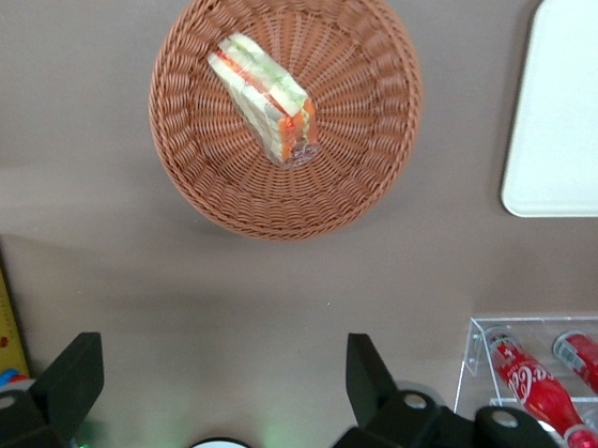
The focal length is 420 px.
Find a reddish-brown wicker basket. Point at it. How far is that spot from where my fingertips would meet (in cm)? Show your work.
Where the fingertips would meet: pixel (227, 339), depth: about 16.3 cm
Reddish-brown wicker basket: pixel (363, 148), depth: about 49.8 cm
Ahead = object depth - fingertip depth = 49.8 - 16.3 = 33.5 cm
Right of the fingertips: about 13.8 cm
Down from the fingertips: about -12.3 cm
Total distance = sqrt(ahead^2 + right^2 + down^2) = sqrt(33.5^2 + 13.8^2 + (-12.3)^2) = 38.3 cm
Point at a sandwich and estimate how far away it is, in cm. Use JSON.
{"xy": [263, 109], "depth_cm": 38.0}
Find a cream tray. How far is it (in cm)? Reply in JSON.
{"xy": [561, 105], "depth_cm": 49.0}
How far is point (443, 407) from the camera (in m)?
0.107
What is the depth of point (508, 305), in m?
0.578
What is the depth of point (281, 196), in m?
0.516
